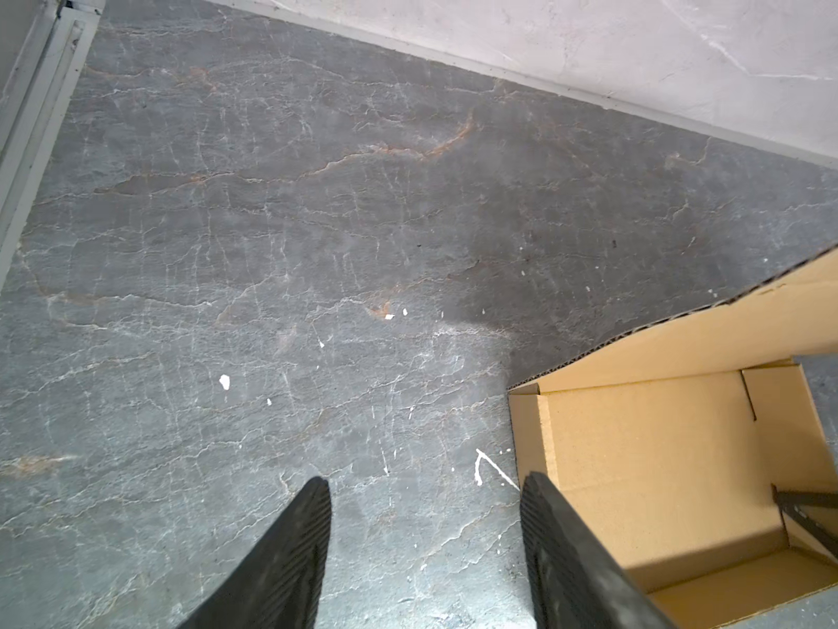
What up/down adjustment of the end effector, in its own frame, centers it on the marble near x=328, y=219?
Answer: Up 0.7 centimeters
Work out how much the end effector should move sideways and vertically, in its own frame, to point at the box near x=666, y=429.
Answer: Right 22.9 centimeters; down 16.4 centimeters
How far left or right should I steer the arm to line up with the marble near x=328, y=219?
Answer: Left 8.2 centimeters
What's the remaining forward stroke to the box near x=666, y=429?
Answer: 18.1 centimeters
